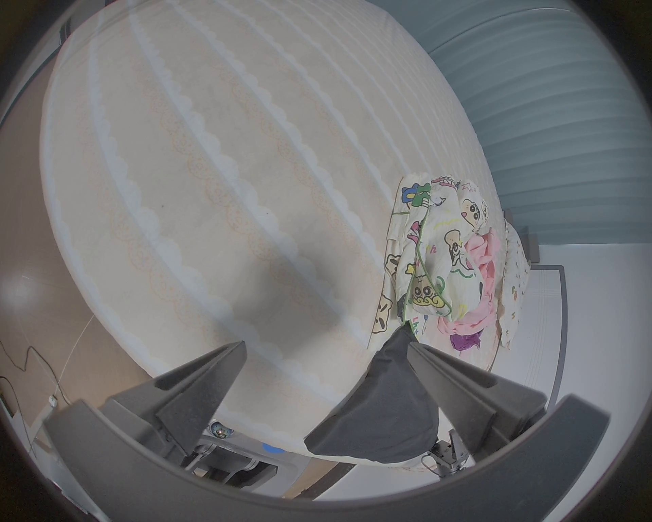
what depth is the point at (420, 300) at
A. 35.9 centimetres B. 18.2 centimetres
B
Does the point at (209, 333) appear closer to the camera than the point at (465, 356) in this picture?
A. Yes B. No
A
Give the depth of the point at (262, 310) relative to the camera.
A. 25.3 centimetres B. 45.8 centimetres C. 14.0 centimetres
C
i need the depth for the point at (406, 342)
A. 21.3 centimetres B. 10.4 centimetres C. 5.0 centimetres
A
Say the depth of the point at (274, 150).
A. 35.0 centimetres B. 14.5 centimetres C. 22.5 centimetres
B
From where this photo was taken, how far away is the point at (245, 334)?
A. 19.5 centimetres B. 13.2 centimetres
B
